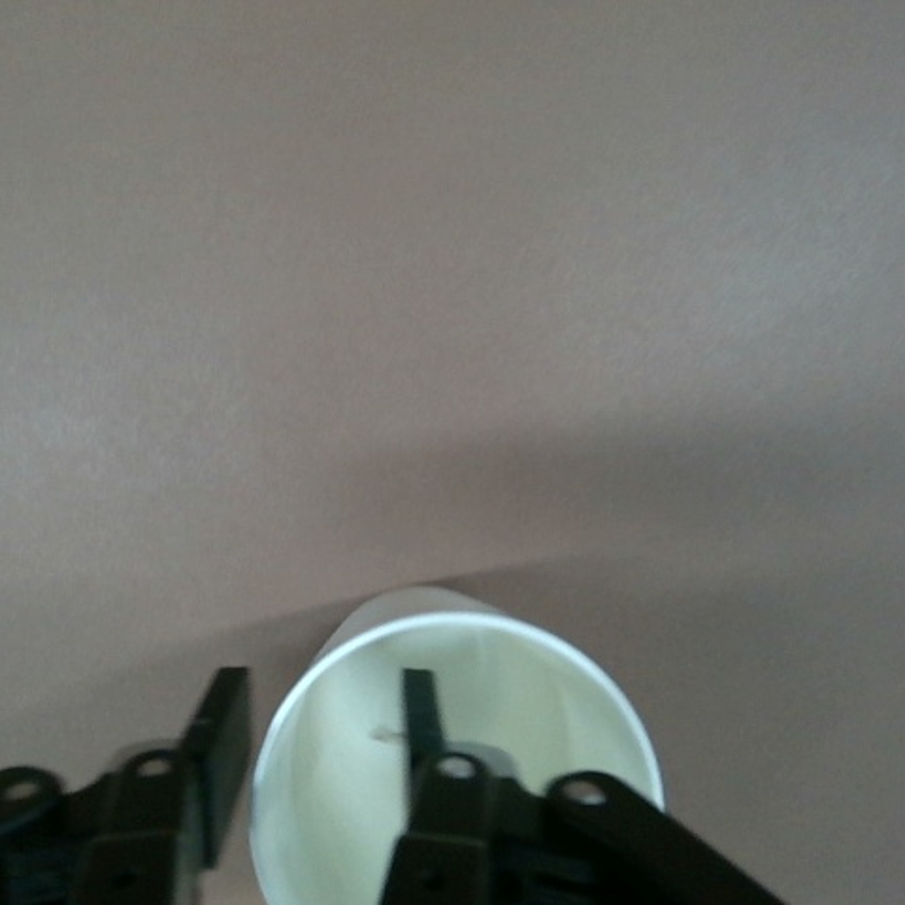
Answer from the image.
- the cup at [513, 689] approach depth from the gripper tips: 0.032 metres
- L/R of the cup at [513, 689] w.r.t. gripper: right
